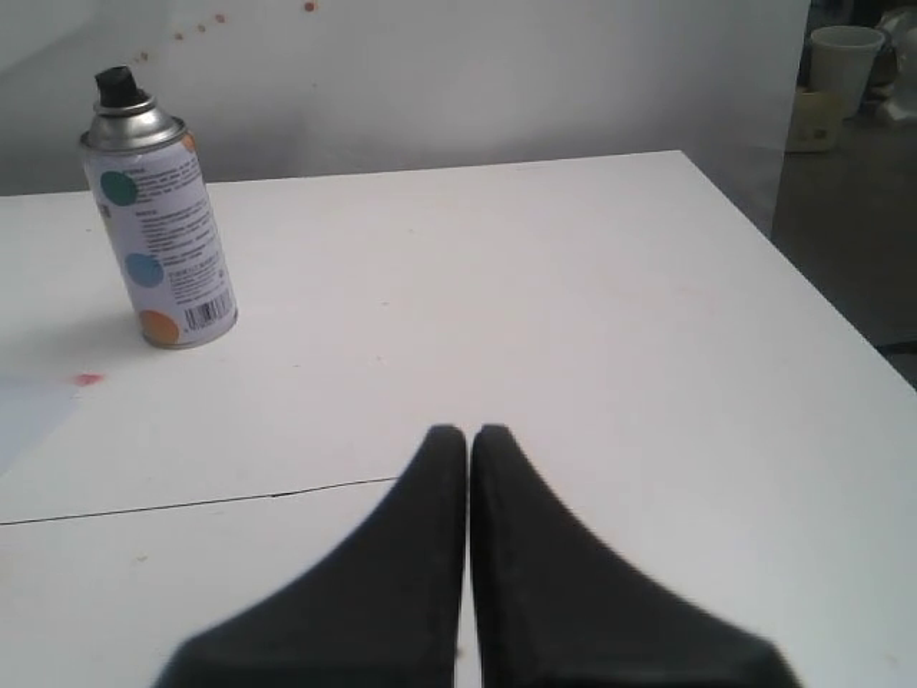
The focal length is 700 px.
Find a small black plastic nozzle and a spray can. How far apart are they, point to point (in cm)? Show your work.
Small black plastic nozzle: at (119, 92), depth ≈ 38.7 cm
Spray can: at (141, 168), depth ≈ 39.0 cm
Offset in the image plane ≈ 4.2 cm
Depth offset = 39.0 - 38.7 = 0.3 cm
Distance = √(offset in the image plane² + depth offset²) = √(4.2² + 0.3²) = 4.2 cm
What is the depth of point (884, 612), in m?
0.291
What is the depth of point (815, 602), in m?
0.296
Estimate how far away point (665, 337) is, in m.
0.453
